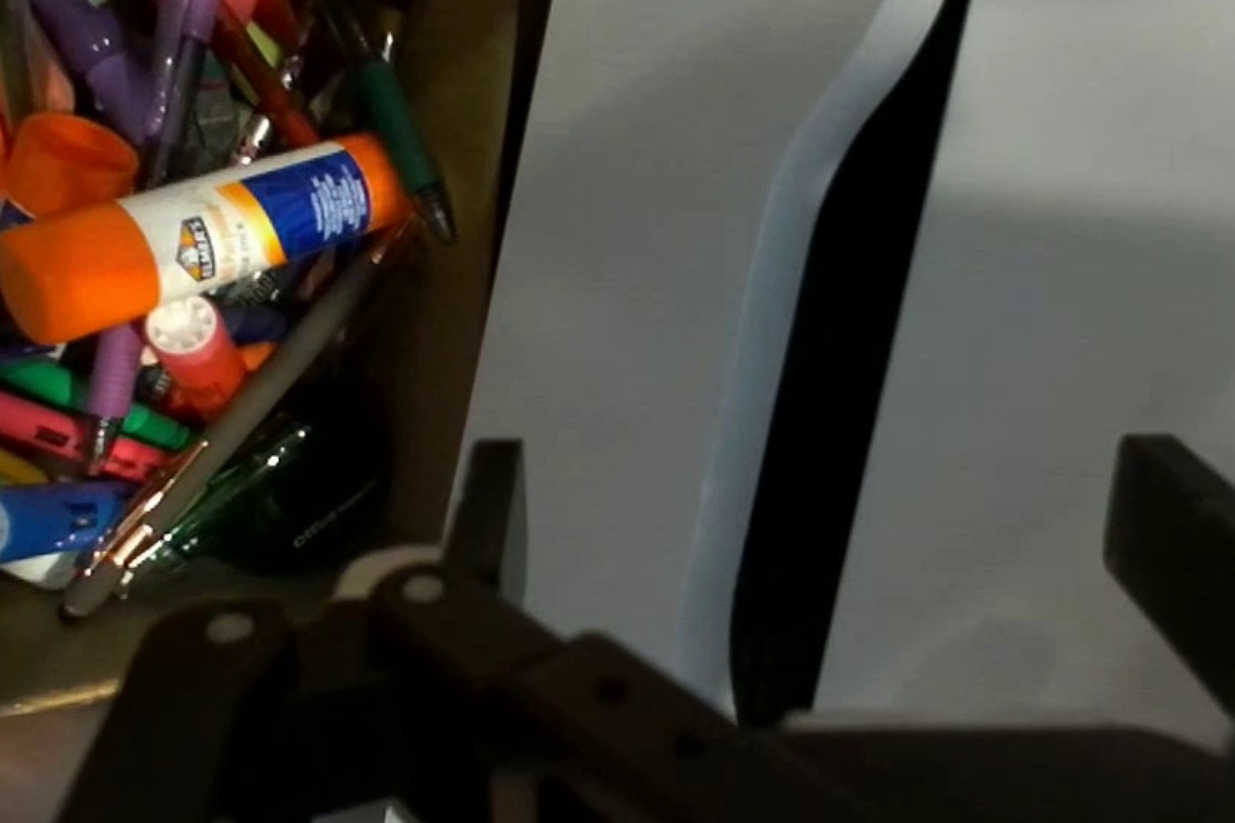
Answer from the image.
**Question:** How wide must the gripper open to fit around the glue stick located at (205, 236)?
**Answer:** 0.027 metres.

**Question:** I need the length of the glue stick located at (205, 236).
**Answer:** 0.101 metres.

